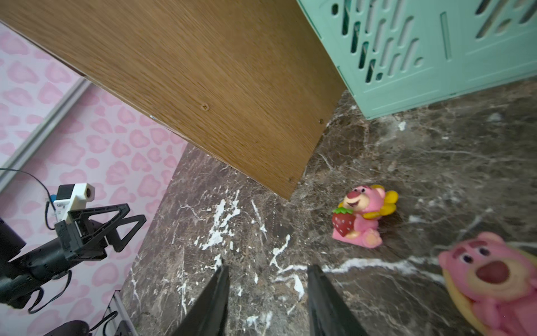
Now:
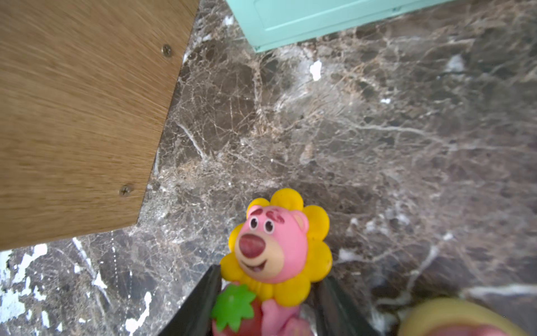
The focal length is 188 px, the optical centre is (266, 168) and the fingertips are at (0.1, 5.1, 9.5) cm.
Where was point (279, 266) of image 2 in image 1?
[365, 204]
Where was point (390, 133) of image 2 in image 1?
[447, 154]
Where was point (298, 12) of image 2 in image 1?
[390, 101]
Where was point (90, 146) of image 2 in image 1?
[287, 155]
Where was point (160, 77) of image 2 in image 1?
[316, 132]
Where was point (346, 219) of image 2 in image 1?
[415, 199]
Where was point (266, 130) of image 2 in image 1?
[369, 154]
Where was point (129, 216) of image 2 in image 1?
[287, 194]
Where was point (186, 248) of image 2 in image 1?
[314, 212]
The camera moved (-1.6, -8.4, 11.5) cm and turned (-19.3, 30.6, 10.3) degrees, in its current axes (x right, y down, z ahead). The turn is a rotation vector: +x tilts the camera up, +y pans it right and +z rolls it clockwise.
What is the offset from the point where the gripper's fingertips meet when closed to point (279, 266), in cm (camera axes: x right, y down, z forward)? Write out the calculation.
Same point in image 1: (365, 204)
Lens distortion: small
With the camera's turn undone = (365, 204) rotated by (19.3, -30.6, -10.3) degrees = (255, 131)
Shift in y = 131 - 266 = -135 px
Pixels from centre = 131 - 168 = -37 px
Depth = (focal length × move down - pixels from centre × move ahead) / shift = (188 × (-8.4) - (-37) × 11.5) / (-135) = (-1579.2 - (-425.5)) / (-135) = -1153.7 / (-135) = 8.5 cm
Right of the camera ≈ 0.6 cm
Down from the camera ≈ 4.1 cm
From the fingertips = (right, down, depth) - fingertips = (0.6, 4.1, 8.5) - (0.1, 5.1, 9.5) = (0.5, -1.0, -1.0) cm
Between the fingers? maybe
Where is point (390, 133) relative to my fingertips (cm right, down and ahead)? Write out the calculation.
Same point in image 1: (447, 154)
Lens distortion: small
With the camera's turn undone = (447, 154) rotated by (19.3, -30.6, -10.3) degrees = (309, 79)
Shift in x = 309 - 390 = -81 px
Pixels from centre = 309 - 266 = 43 px
Depth = (focal length × move right - pixels from centre × move ahead) / shift = (188 × (-1.6) - 43 × 11.5) / (-81) = (-300.8 - 494.5) / (-81) = -795.3 / (-81) = 9.8 cm
Right of the camera = (x - centre x) × depth / focal length = (390 - 266) × 9.8 / 188 = 6.5 cm
Down from the camera = (y - centre y) × depth / focal length = (133 - 168) × 9.8 / 188 = -1.8 cm
From the fingertips = (right, down, depth) - fingertips = (6.5, -1.8, 9.8) - (0.1, 5.1, 9.5) = (6.4, -6.9, 0.3) cm
Between the fingers? no
